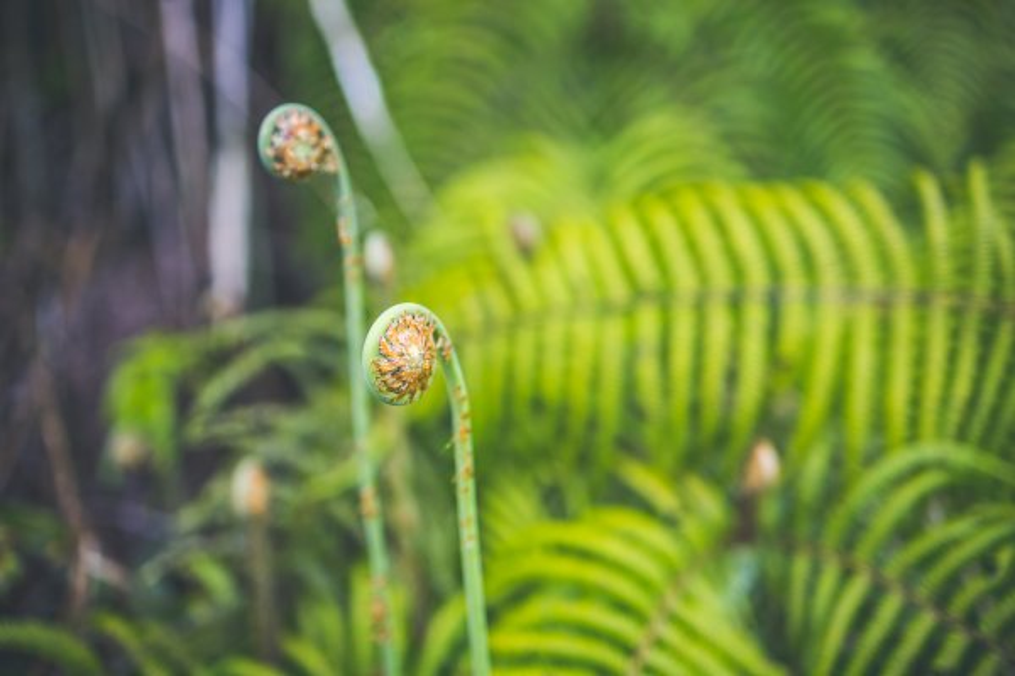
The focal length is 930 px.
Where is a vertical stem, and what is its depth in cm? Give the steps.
Position in the image: (361, 423)
Edges: (340, 154), (386, 671)
Apparent size = sqrt((386 - 340)**2 + (671 - 154)**2) = 519 px
Real size ~ 13.4 cm
Depth = focal length * real size / apparent size = 930 * 13.4 / 519 = 24.0 cm
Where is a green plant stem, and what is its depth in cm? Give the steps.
Position in the image: (263, 587)
Edges: (256, 514), (268, 661)
Apparent size = sqrt((268 - 256)**2 + (661 - 514)**2) = 147 px
Real size ~ 4.9 cm
Depth = focal length * real size / apparent size = 930 * 4.9 / 147 = 31.0 cm
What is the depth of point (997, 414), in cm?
32.0
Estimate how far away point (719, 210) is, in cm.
37.3
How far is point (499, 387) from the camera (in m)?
0.37
